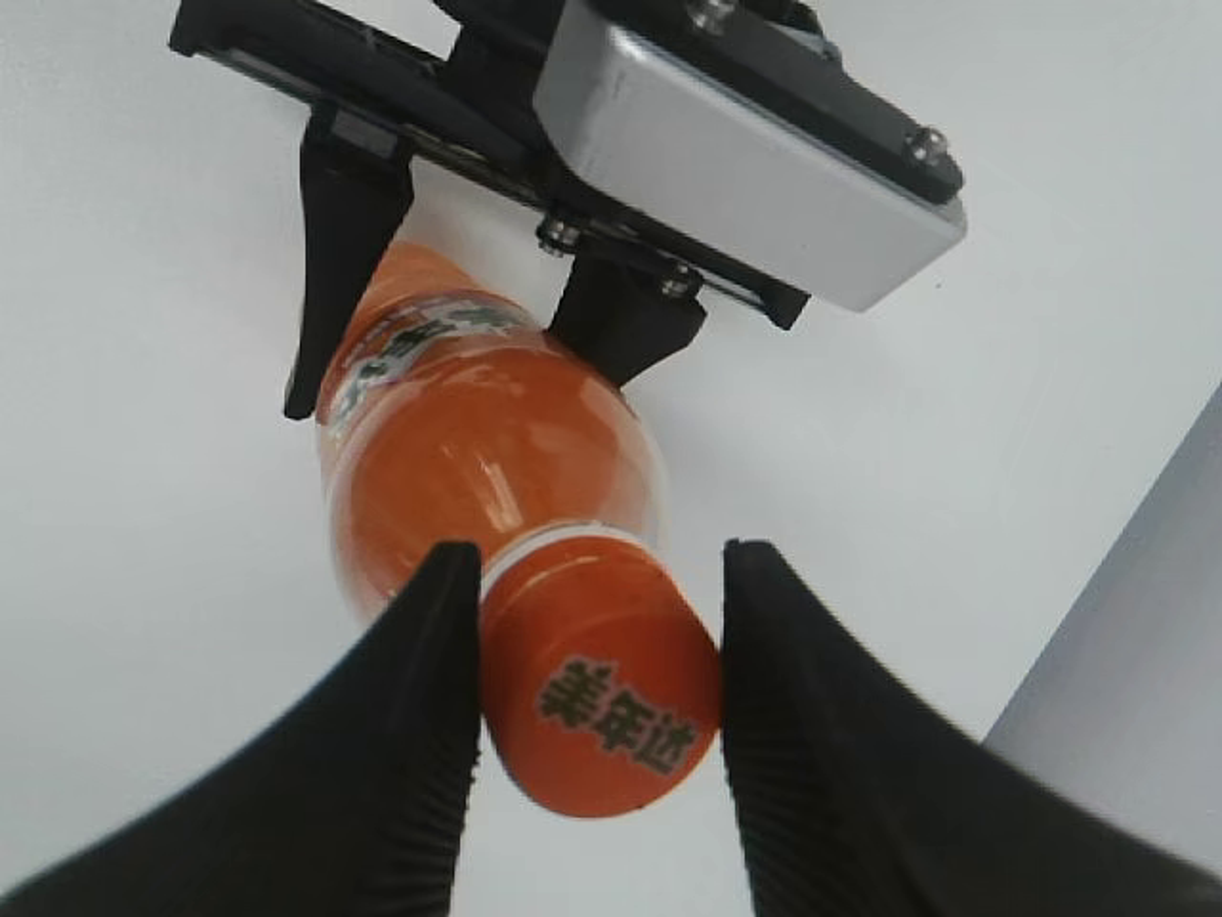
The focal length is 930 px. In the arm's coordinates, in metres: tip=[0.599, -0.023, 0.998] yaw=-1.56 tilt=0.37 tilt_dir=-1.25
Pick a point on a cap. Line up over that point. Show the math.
Cap: at (602, 700)
Where the gripper would land: (606, 620)
Error right in the picture ~ -0.006 m
Error up in the picture ~ 0.000 m
Picture right, in the arm's axes = (cos(yaw), sin(yaw)) = (cos(-1.56), sin(-1.56)) = (0.011, -1.000)
Picture up, in the arm's axes = (-sin(yaw), cos(yaw)) = (1.000, 0.011)
Move = error right * picture right + error up * picture up = -0.006 * (0.011, -1.000) + 0.000 * (1.000, 0.011) = (0.000, 0.006) m
Target = tip + move = (0.599, -0.023) + (0.000, 0.006) = (0.599, -0.017) m
Length of the move = sqrt(0.000**2 + 0.006**2) = 0.006 m
Lined up before moving (within 0.02 m)? 0.006 < 0.02, so yes
